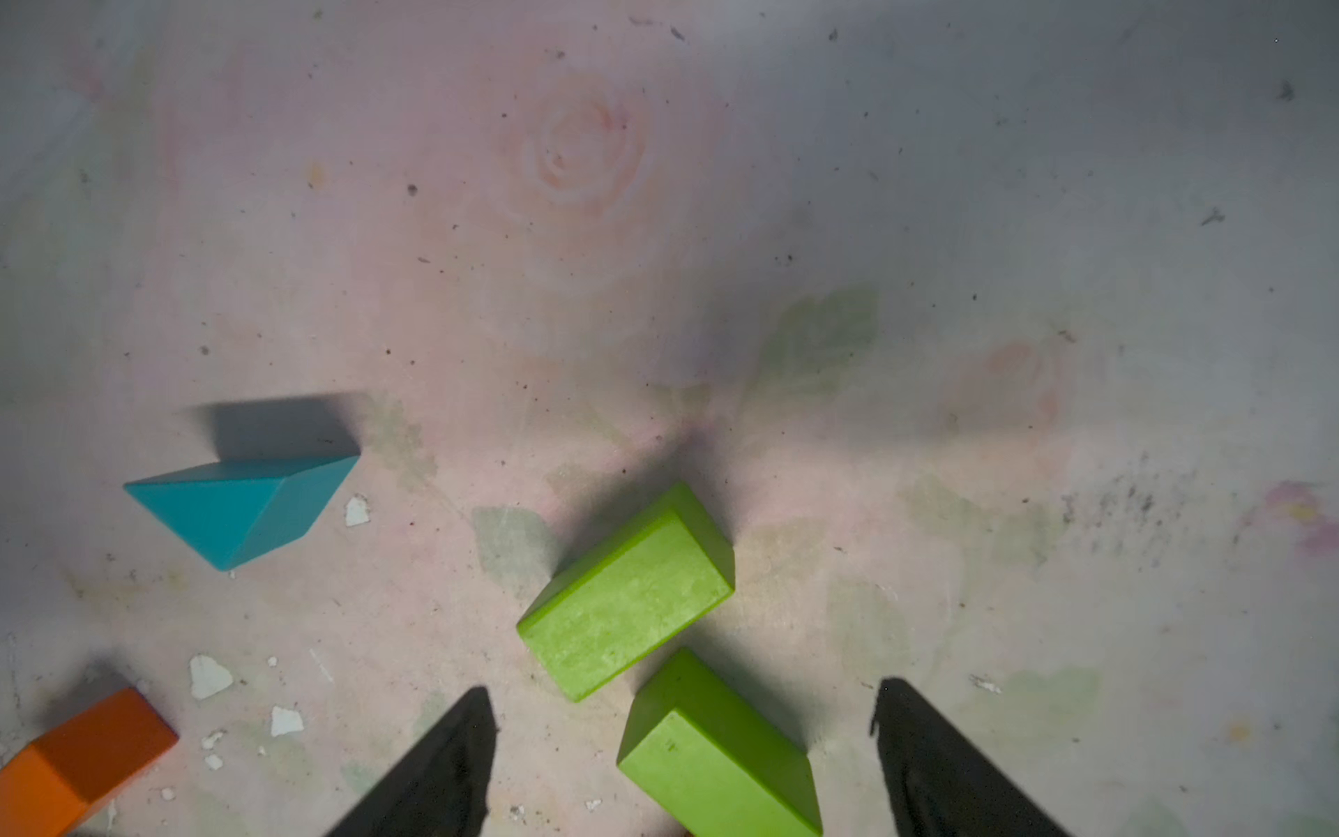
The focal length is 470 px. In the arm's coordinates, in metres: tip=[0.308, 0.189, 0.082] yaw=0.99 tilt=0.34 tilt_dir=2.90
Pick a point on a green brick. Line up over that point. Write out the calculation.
Green brick: pixel (644, 585)
Going straight down, the gripper lands at: (691, 594)
Gap right in the picture ≈ -0.014 m
Gap up in the picture ≈ 0.001 m
Picture right, in the arm's axes = (cos(yaw), sin(yaw)) = (cos(0.99), sin(0.99)) = (0.549, 0.836)
Picture up, in the arm's axes = (-sin(yaw), cos(yaw)) = (-0.836, 0.549)
Move = gap right · picture right + gap up · picture up = -0.014 · (0.549, 0.836) + 0.001 · (-0.836, 0.549) = (-0.009, -0.011) m
New position = tip + move = (0.308, 0.189) + (-0.009, -0.011) = (0.299, 0.178) m
Length of the move = √((-0.009)² + (-0.011)²) = 0.014 m
Lined up to begin with (within 0.02 m)? 0.014 < 0.02, so yes
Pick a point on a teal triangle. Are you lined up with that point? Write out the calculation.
Teal triangle: pixel (239, 510)
Going straight down, the gripper lands at: (691, 594)
Gap right in the picture ≈ -0.139 m
Gap up in the picture ≈ 0.018 m
Picture right, in the arm's axes = (cos(yaw), sin(yaw)) = (cos(0.99), sin(0.99)) = (0.549, 0.836)
Picture up, in the arm's axes = (-sin(yaw), cos(yaw)) = (-0.836, 0.549)
Move = gap right · picture right + gap up · picture up = -0.139 · (0.549, 0.836) + 0.018 · (-0.836, 0.549) = (-0.091, -0.106) m
New position = tip + move = (0.308, 0.189) + (-0.091, -0.106) = (0.217, 0.083) m
Length of the move = √((-0.091)² + (-0.106)²) = 0.140 m
Lined up (within 0.02 m)? 0.140 ≥ 0.02, so no
